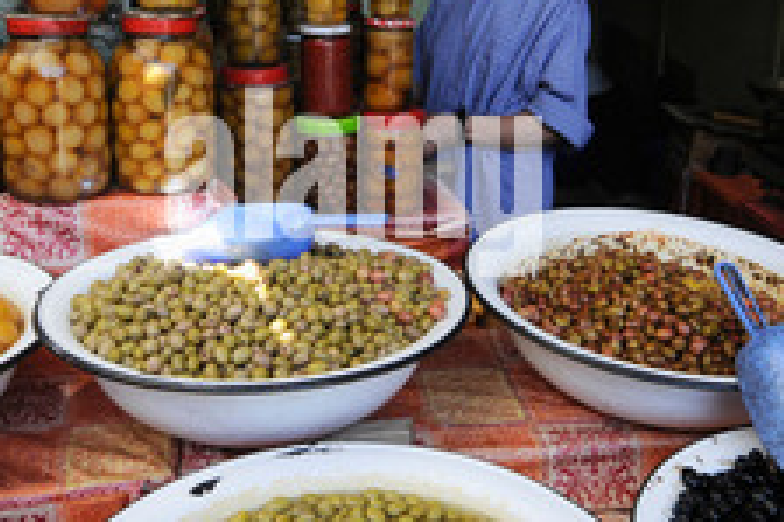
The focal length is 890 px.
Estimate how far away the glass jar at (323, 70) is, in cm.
199.7
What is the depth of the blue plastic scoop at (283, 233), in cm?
160.1
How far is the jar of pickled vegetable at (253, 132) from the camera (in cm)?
197.3
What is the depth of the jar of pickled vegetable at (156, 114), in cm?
179.2
